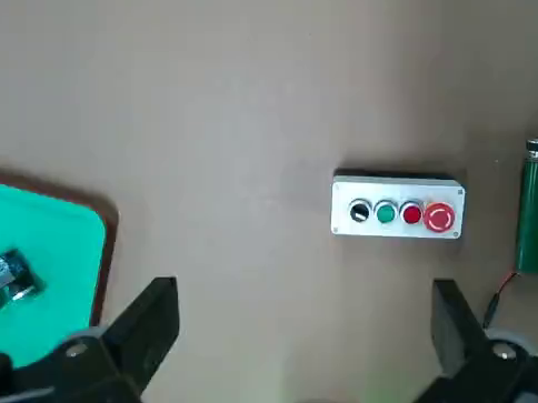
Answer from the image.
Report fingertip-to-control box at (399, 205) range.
~41.1 centimetres.
